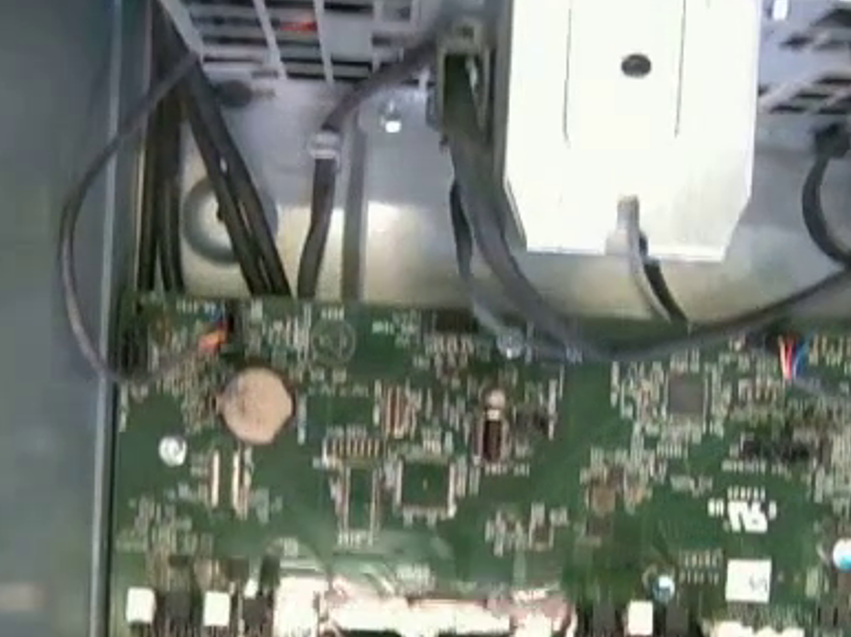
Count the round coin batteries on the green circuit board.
One coin battery
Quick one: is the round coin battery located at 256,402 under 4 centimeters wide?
yes
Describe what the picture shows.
The inside of an electronic device is seen from above, with a green circuit board holding a round coin battery and chips, dark cables running across a metal chassis, and a bright white panel near the top.
